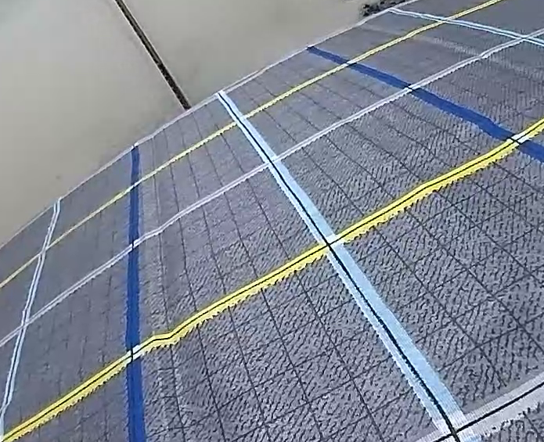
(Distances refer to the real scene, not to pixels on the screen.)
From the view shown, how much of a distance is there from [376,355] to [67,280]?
0.25 metres

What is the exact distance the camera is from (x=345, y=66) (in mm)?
396

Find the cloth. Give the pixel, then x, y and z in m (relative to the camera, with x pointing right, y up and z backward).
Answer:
(419, 296), at (0.052, -0.026, -0.163)

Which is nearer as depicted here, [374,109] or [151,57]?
[374,109]

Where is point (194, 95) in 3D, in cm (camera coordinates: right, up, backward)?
(-13.7, 22.6, -83.1)

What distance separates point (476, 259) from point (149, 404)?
0.464 feet

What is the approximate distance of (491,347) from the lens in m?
0.13

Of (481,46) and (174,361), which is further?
(481,46)

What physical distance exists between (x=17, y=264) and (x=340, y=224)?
35.0 centimetres

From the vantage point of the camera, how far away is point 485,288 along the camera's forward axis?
0.498ft

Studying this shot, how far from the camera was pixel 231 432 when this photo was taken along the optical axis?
6.05 inches

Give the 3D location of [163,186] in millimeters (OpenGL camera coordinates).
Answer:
(-84, 28, -367)

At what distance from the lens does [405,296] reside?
0.546 feet

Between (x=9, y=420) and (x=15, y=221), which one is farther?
(x=15, y=221)

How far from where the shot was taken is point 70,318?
10.98 inches

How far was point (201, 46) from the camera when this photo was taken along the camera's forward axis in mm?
780

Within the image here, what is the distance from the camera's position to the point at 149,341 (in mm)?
218

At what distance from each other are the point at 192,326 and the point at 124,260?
4.33 inches
